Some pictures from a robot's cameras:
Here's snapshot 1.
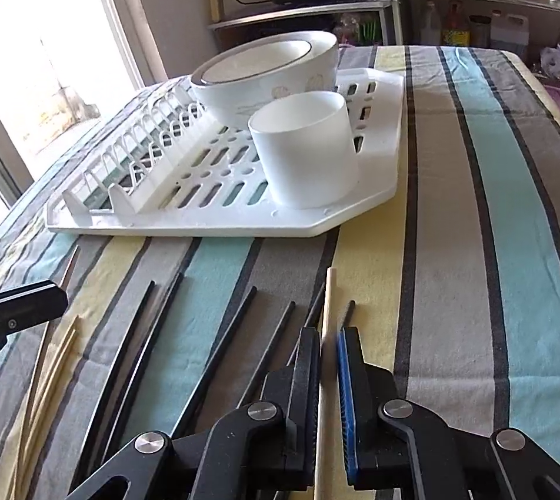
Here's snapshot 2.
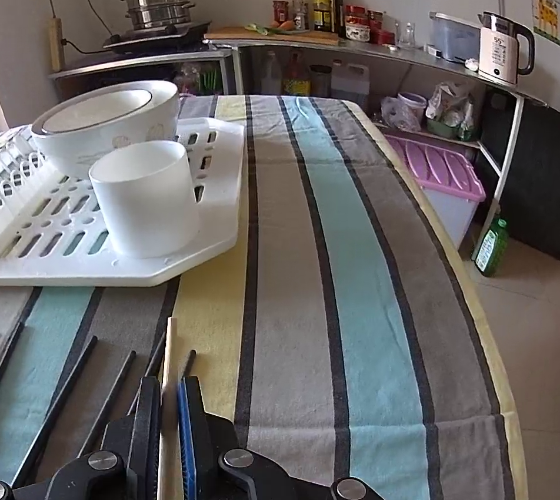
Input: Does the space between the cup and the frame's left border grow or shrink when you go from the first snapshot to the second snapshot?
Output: Shrink.
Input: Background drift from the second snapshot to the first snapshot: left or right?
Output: Right.
